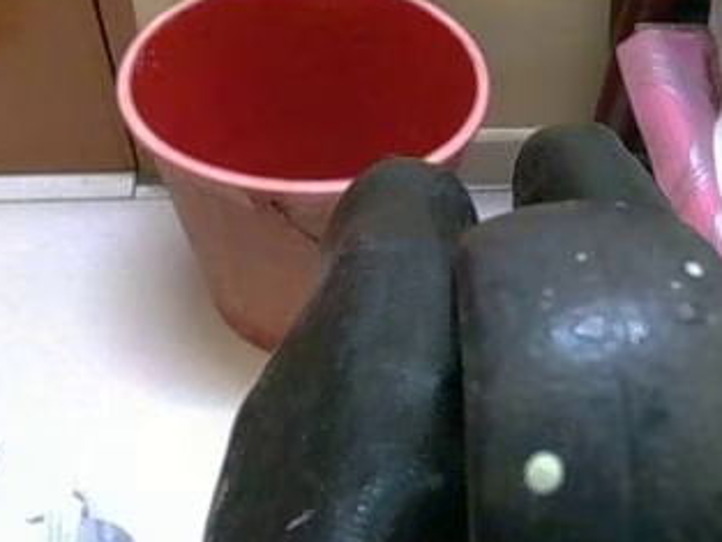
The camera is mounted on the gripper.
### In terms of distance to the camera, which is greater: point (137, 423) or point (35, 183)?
point (35, 183)

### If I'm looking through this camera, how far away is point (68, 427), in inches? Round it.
about 35 inches

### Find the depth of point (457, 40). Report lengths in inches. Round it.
about 31 inches

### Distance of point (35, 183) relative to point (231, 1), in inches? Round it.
about 14 inches

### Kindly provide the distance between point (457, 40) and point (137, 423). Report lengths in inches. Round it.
about 18 inches

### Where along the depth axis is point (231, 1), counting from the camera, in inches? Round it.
about 33 inches

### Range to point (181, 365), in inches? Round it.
about 37 inches

